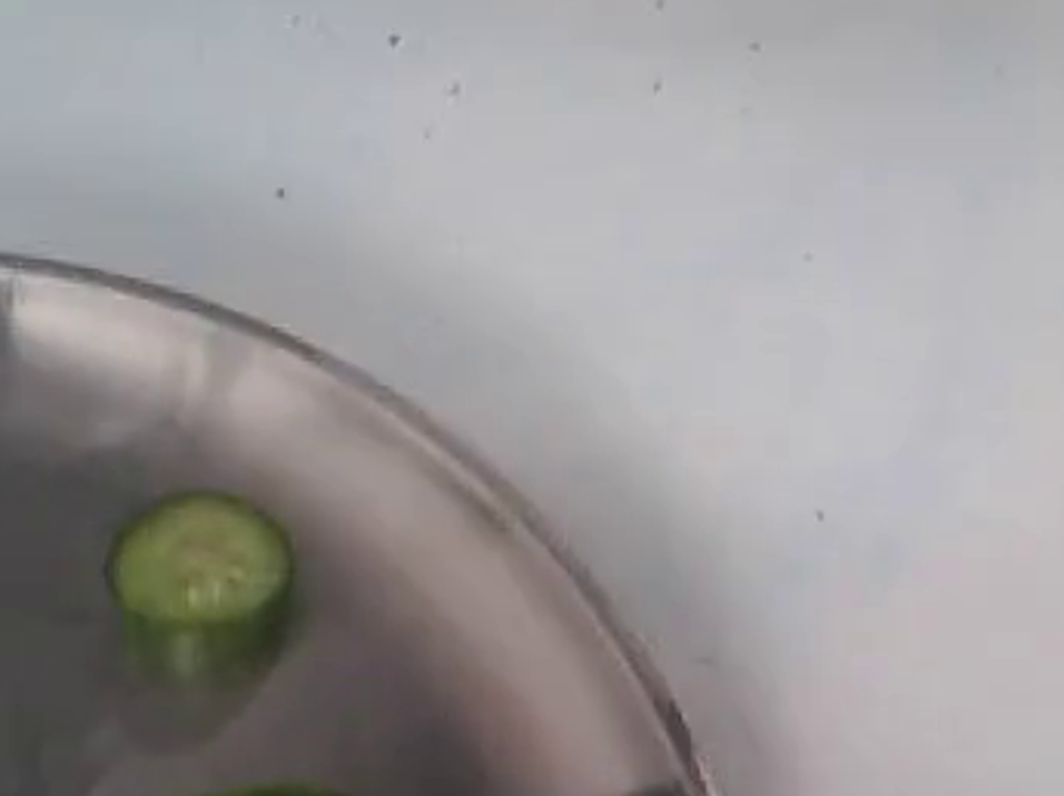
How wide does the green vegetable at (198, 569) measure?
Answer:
2.6 centimeters
